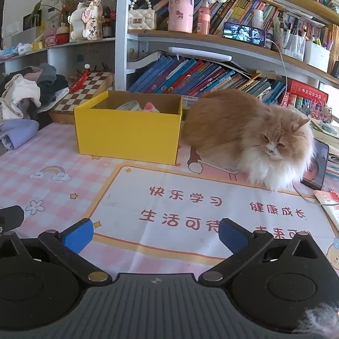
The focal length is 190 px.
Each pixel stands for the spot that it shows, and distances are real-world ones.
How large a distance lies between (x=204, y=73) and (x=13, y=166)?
2.344 feet

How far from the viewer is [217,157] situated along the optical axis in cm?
46.6

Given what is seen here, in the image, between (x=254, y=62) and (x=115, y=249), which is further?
(x=254, y=62)

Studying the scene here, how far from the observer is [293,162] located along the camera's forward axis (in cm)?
34.7

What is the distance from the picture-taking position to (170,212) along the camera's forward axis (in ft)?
1.052

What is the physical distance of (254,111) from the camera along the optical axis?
0.430 metres

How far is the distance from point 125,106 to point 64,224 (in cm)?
38.4

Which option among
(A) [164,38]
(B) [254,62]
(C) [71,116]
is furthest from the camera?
(B) [254,62]

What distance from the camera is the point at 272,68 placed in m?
0.705

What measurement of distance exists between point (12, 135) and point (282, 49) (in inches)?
36.11

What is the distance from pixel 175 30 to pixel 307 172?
0.611 m

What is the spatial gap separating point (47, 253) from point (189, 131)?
488mm

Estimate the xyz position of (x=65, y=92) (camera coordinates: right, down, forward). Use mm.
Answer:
(-398, -301, 635)

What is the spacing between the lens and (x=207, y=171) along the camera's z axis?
0.436 meters

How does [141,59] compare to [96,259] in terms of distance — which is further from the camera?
[141,59]

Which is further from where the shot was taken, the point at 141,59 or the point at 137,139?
the point at 141,59

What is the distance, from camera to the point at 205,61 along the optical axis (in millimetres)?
662

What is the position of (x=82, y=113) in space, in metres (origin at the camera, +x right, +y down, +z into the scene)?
(-0.190, -0.125, 0.386)

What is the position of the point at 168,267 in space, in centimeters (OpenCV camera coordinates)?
(0.0, 13.0, 23.5)

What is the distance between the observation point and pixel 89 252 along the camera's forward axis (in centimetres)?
23.7

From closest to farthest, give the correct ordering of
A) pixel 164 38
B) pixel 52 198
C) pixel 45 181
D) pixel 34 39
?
pixel 52 198 → pixel 45 181 → pixel 164 38 → pixel 34 39

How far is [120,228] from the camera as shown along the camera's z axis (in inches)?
11.04

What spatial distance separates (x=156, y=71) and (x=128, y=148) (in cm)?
45.3
